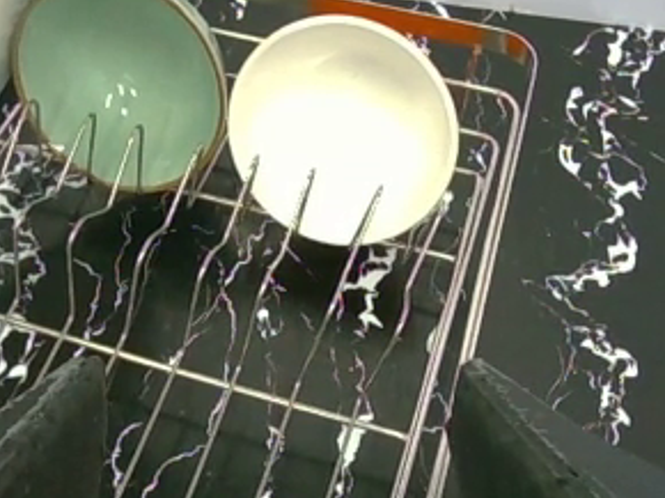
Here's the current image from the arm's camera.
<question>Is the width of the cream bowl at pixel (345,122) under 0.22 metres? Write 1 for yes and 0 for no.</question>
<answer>1</answer>
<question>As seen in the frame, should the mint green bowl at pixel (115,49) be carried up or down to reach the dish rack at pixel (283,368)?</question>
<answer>down</answer>
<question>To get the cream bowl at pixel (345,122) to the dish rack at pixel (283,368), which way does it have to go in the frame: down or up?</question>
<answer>down</answer>
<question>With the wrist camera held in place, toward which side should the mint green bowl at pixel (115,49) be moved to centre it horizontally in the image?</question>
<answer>right</answer>
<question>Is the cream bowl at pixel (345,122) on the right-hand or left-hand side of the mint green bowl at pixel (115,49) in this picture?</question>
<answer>right</answer>
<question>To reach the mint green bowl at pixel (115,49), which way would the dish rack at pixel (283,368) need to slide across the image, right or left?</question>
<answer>left</answer>
